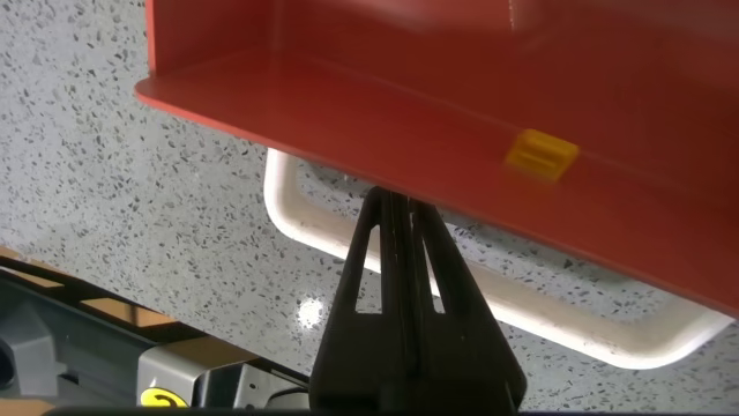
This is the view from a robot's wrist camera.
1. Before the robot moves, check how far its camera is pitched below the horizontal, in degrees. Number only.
59
